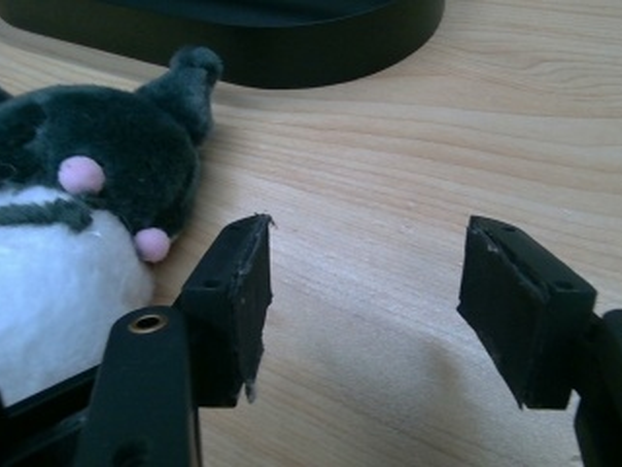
Q1. Can you tell how far the spot at pixel <137, 49> is from the camera? Measure in mm. Use a full sentence.
A1. Along the camera's viewing axis, the spot at pixel <137, 49> is 214 mm out.

Q2. Which is at less depth: the spot at pixel <449, 349> or the spot at pixel <290, 158>? Use a full sentence.
A2. Between the spot at pixel <449, 349> and the spot at pixel <290, 158>, the one that comes first in depth is the spot at pixel <449, 349>.

Q3. Report the depth value at the spot at pixel <416, 419>. Measure in mm. Use a full sentence.
A3. Relative to the camera, the spot at pixel <416, 419> sits at a depth of 107 mm.

